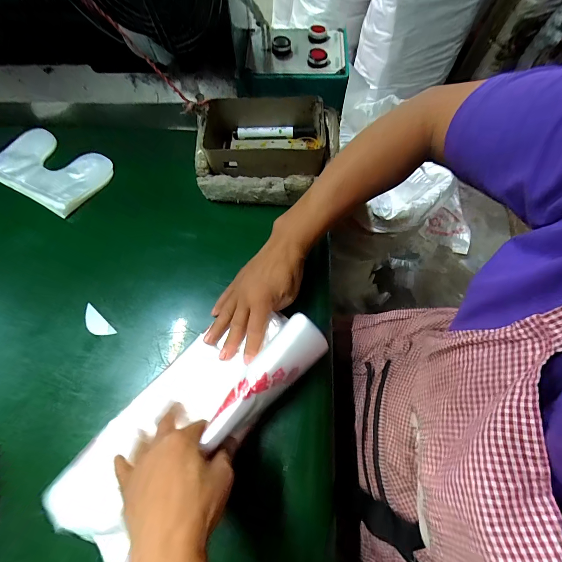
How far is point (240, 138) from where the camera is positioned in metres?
0.493

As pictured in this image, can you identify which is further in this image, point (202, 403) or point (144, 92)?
point (144, 92)

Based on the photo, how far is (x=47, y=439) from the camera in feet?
1.154

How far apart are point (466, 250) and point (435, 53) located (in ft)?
2.506

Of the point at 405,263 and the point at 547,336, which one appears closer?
the point at 547,336

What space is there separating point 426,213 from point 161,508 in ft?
2.168

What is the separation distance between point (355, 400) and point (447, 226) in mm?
992

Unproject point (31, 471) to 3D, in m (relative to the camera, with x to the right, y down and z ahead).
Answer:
(-0.277, 0.212, 0.343)

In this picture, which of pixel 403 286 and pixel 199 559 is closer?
pixel 199 559

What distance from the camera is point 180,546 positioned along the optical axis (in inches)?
7.78

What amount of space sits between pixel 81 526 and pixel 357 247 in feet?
2.310

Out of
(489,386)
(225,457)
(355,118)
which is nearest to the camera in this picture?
(489,386)

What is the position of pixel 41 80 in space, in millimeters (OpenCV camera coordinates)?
(-379, -317, 487)

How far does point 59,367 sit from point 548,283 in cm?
49.1

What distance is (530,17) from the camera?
3.932ft

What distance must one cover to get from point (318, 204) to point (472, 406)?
227 mm

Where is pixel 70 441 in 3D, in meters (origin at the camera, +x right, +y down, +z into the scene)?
(-0.239, 0.182, 0.350)

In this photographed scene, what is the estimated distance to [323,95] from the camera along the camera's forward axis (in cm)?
45.7

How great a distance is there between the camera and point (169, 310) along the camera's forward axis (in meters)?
0.407

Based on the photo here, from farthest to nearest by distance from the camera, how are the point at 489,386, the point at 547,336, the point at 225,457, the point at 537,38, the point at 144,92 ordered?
the point at 537,38 > the point at 144,92 > the point at 225,457 > the point at 489,386 > the point at 547,336

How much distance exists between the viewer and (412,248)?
1177 mm

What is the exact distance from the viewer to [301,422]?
1.181 feet

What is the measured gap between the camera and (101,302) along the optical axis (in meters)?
0.411
